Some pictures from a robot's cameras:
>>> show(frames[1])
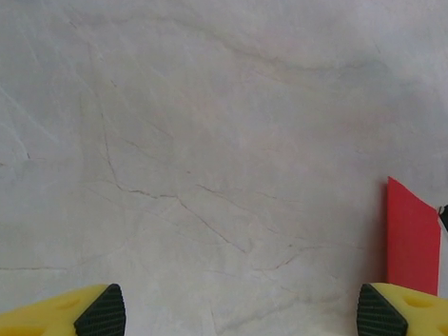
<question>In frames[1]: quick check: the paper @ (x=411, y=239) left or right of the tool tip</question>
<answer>Right!</answer>
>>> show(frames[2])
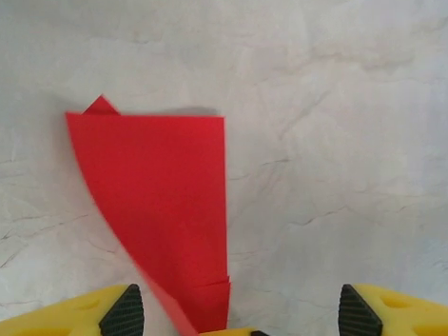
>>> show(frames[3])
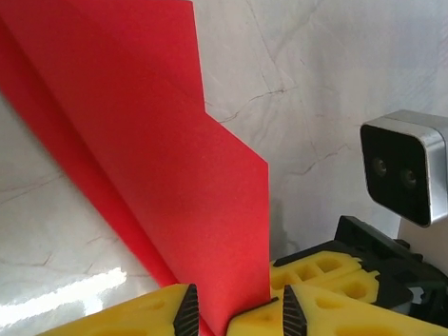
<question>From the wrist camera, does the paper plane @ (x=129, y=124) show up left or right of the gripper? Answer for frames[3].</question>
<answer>The answer is left.</answer>
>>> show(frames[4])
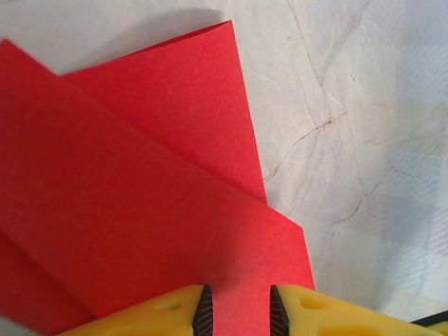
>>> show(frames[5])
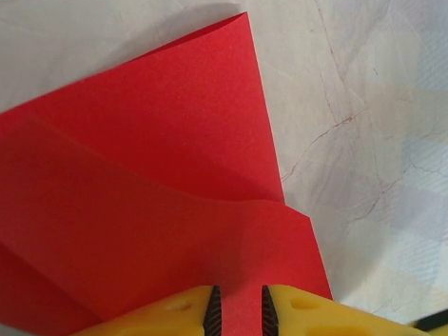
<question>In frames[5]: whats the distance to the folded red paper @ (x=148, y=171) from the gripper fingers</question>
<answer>The folded red paper @ (x=148, y=171) is 43 millimetres away.</answer>
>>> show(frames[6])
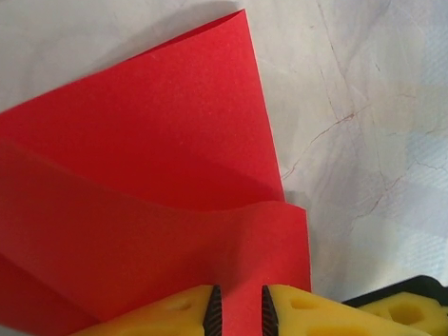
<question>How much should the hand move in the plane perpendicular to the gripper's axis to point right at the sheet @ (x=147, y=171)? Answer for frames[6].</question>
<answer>Roughly 18 millimetres to the left and 39 millimetres up.</answer>
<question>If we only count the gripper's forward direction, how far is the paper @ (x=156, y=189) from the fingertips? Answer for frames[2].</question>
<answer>105 millimetres in the pointing direction.</answer>
